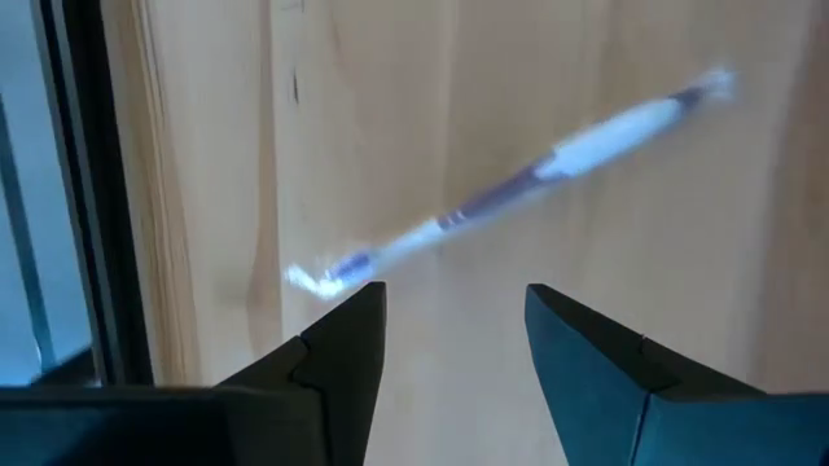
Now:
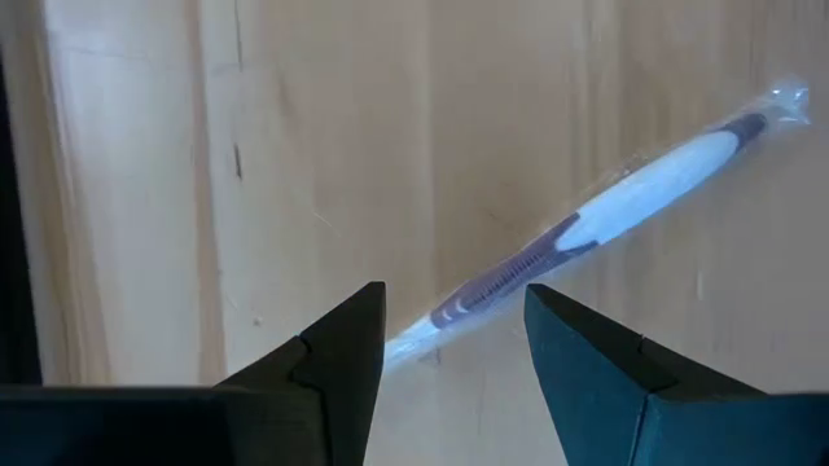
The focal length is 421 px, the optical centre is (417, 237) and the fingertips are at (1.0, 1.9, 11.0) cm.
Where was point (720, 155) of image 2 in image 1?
[666, 118]
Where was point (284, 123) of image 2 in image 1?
[335, 59]
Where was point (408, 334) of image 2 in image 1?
[420, 230]
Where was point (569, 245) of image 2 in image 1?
[545, 175]
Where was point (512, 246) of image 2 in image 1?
[505, 171]
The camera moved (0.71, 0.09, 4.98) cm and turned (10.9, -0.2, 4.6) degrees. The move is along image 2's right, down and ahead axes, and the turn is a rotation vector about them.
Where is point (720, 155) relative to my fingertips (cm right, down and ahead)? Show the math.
Same point in image 1: (666, 118)
Lens distortion: small
Without the rotation = (666, 118) rotated by (-10.9, 0.2, -4.6) degrees = (652, 182)
Disparity in x = 652 - 720 = -68 px
Pixels from centre = 652 - 417 = 235 px
Depth = (focal length × move right - pixels from centre × move ahead) / disparity = (421 × 0.71 - 235 × 4.98) / (-68) = (298.91 - 1170.3) / (-68) = -871.39 / (-68) = 12.8 cm
Right of the camera = (x - centre x) × depth / focal length = (720 - 417) × 12.8 / 421 = 9.2 cm
Down from the camera = (y - centre y) × depth / focal length = (155 - 237) × 12.8 / 421 = -2.5 cm
From the fingertips = (right, down, depth) - fingertips = (9.2, -2.5, 12.8) - (1.0, 1.9, 11.0) = (8.2, -4.4, 1.8) cm
Between the fingers? no
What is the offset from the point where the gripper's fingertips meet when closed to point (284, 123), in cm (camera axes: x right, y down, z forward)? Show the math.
Same point in image 1: (335, 59)
Lens distortion: small
Without the rotation = (335, 59) rotated by (-10.9, 0.2, -4.6) degrees = (331, 154)
Disparity in x = 331 - 284 = 47 px
Pixels from centre = 331 - 417 = -86 px
Depth = (focal length × move right - pixels from centre × move ahead) / disparity = (421 × 0.71 - (-86) × 4.98) / 47 = (298.91 - (-428.28)) / 47 = 727.19 / 47 = 15.5 cm
Right of the camera = (x - centre x) × depth / focal length = (284 - 417) × 15.5 / 421 = -4.9 cm
Down from the camera = (y - centre y) × depth / focal length = (123 - 237) × 15.5 / 421 = -4.2 cm
From the fingertips = (right, down, depth) - fingertips = (-4.9, -4.2, 15.5) - (1.0, 1.9, 11.0) = (-5.9, -6.1, 4.5) cm
Between the fingers? no
